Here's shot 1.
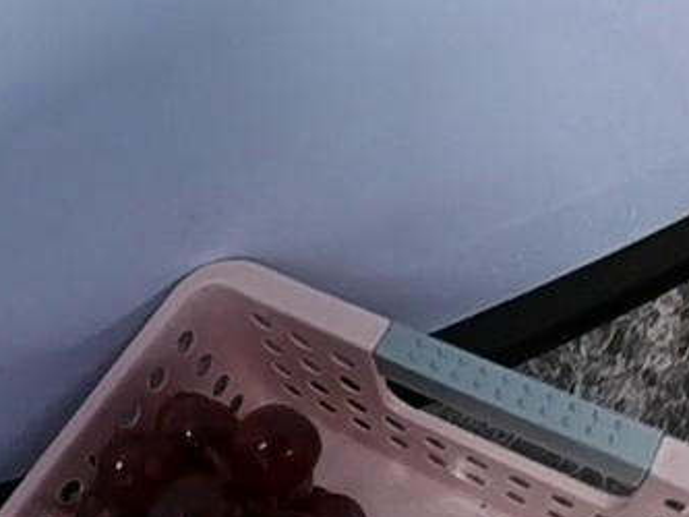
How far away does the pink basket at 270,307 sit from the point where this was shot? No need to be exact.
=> 207 mm
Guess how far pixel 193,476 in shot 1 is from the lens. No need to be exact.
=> 185 mm
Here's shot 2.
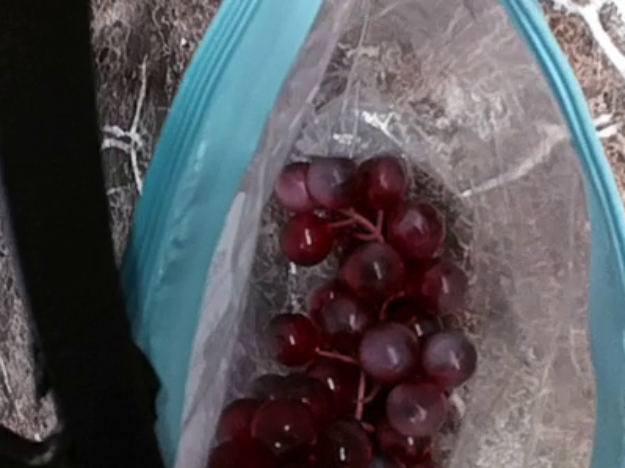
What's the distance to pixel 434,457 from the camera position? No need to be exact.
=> 209 mm
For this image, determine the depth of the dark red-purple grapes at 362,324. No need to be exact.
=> 184 mm
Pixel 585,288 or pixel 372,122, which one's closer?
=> Pixel 585,288
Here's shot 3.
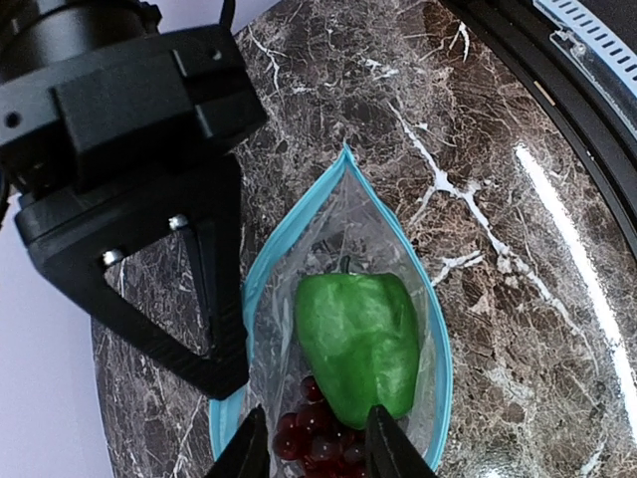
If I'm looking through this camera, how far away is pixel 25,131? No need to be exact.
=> 44 mm
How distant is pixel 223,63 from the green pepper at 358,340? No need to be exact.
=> 141 mm
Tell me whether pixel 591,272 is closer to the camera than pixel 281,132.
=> Yes
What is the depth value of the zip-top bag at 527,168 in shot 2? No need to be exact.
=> 200 mm
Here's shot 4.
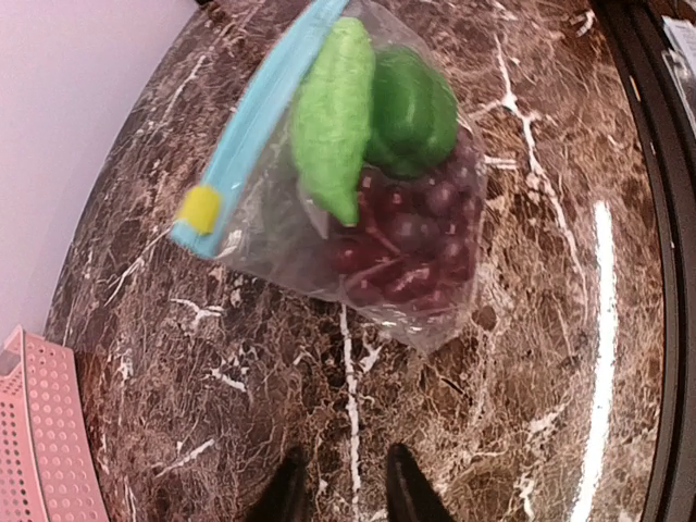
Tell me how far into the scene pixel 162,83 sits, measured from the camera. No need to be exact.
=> 542 mm
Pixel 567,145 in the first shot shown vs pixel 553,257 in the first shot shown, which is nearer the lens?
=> Pixel 567,145 in the first shot shown
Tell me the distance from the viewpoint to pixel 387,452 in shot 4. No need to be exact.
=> 222 mm
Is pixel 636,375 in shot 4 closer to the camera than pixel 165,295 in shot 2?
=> No
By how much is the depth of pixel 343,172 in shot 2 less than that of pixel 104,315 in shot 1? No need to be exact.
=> 30 mm
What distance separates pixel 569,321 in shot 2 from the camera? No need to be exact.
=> 190 mm
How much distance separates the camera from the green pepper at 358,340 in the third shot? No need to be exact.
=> 167 mm
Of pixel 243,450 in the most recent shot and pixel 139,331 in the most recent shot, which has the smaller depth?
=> Pixel 243,450 in the most recent shot
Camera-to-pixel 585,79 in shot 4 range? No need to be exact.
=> 256 mm
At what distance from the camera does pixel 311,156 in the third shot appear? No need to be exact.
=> 339 mm
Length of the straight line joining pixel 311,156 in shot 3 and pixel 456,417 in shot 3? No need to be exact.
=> 271 mm
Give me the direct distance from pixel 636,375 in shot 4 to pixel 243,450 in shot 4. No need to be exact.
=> 286 mm
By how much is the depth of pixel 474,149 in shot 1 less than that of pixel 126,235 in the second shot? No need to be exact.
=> 53 mm
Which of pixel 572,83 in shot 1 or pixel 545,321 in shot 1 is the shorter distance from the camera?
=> Pixel 572,83 in shot 1
